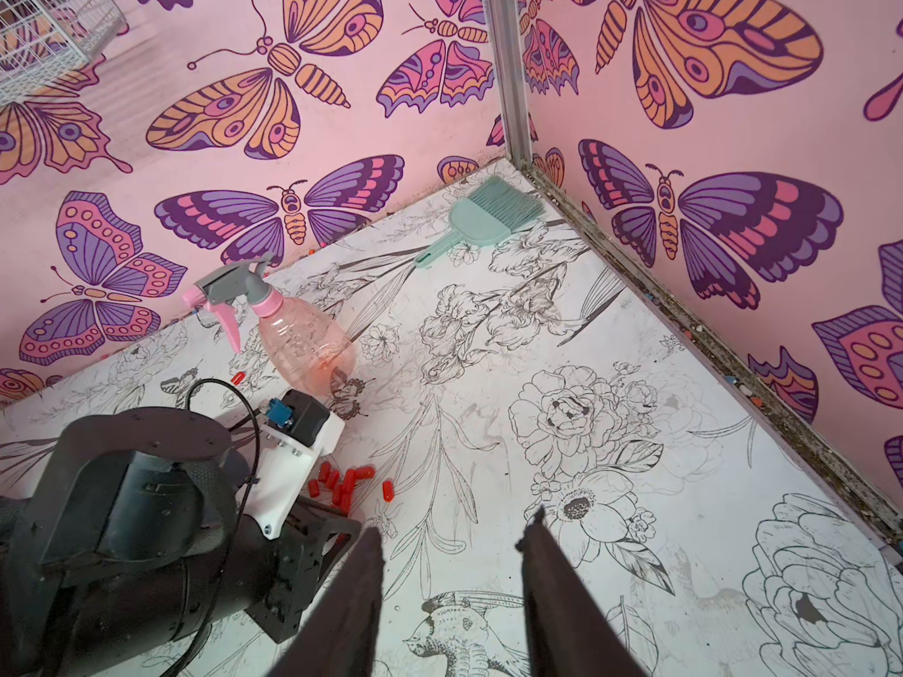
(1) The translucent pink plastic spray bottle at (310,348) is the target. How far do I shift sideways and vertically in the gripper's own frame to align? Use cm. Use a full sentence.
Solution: To line the gripper up with the translucent pink plastic spray bottle at (310,348) in its own frame, it should move 16.0 cm to the left and 11.5 cm down.
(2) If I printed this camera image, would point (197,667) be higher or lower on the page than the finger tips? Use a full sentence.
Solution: Point (197,667) is lower in the camera image.
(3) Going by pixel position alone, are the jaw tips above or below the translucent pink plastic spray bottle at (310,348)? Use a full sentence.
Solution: In the picture, the jaw tips are below the translucent pink plastic spray bottle at (310,348).
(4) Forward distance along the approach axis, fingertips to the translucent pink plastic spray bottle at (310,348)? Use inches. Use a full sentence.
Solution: The axial distance from the jaws to the translucent pink plastic spray bottle at (310,348) is 11.9 in.
